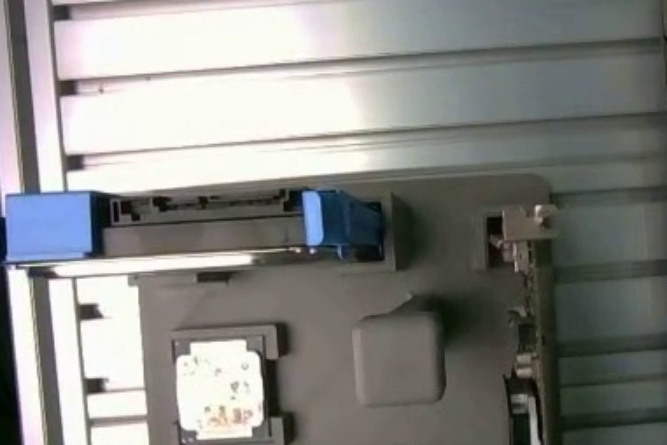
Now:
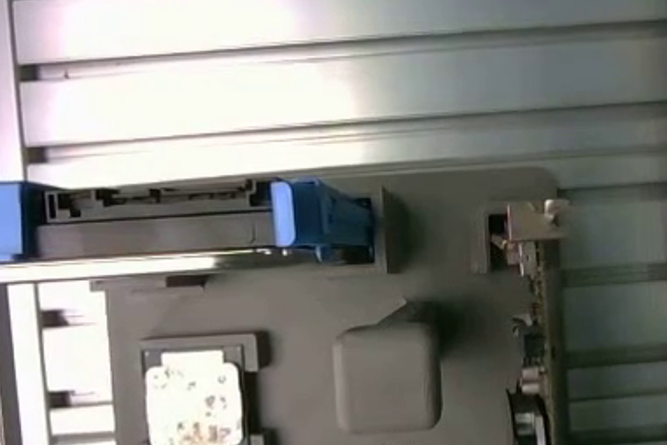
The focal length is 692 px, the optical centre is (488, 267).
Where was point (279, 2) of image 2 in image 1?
[294, 23]
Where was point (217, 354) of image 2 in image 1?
[241, 344]
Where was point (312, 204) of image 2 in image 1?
[336, 209]
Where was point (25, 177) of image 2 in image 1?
[67, 183]
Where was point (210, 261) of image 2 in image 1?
[248, 259]
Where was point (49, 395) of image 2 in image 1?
[86, 381]
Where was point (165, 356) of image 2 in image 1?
[193, 345]
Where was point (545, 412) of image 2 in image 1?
[537, 393]
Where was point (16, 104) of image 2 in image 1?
[57, 116]
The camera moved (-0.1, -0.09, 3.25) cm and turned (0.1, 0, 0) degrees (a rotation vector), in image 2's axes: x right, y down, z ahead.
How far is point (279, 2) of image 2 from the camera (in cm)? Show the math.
In image 1: (294, 23)
Lens distortion: small
Corrected for the turn = (294, 23) rotated by (-0.1, 0, 0) degrees = (294, 24)
Shift in y = 24 − 2 = 22 px
Pixels from centre = 24 − 267 = -243 px
Depth = (focal length × move down − pixels from centre × move ahead) ÷ shift = (692 × (-0.09) − (-243) × 3.25) ÷ 22 = (-62.28 − (-789.75)) ÷ 22 = 727.47 ÷ 22 = 33.1 cm
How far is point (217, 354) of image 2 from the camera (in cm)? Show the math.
In image 1: (241, 344)
Lens distortion: small
Corrected for the turn = (241, 344) rotated by (-0.1, 0, 0) degrees = (241, 345)
Shift in x = 241 − 217 = 24 px
Pixels from centre = 241 − 488 = -247 px
Depth = (focal length × move right − pixels from centre × move ahead) ÷ shift = (692 × (-0.1) − (-247) × 3.25) ÷ 24 = (-69.2 − (-802.75)) ÷ 24 = 733.55 ÷ 24 = 30.6 cm
